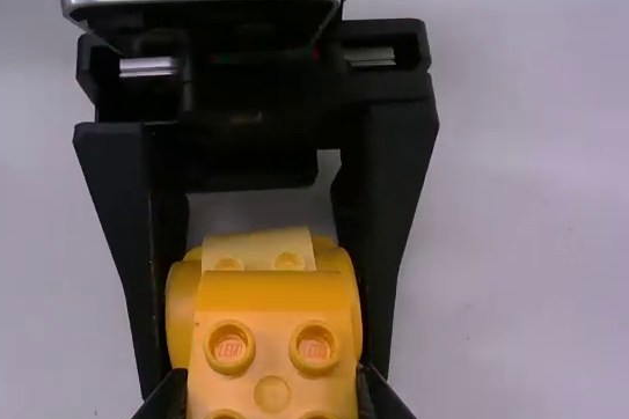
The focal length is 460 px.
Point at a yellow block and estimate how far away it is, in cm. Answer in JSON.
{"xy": [264, 316], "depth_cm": 9.3}
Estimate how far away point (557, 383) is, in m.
0.14
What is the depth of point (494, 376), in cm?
14.3
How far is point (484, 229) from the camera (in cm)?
17.6
